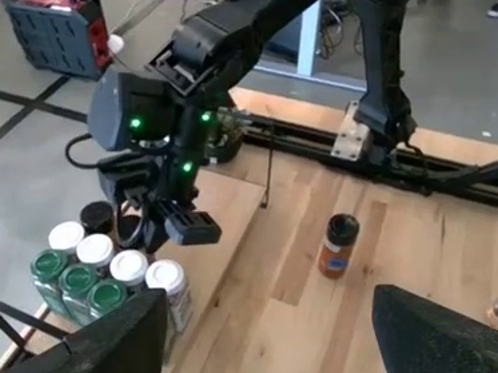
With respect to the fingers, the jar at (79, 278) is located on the left.
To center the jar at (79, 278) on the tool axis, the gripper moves 18 cm to the left and 17 cm down.
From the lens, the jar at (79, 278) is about 51 cm away.
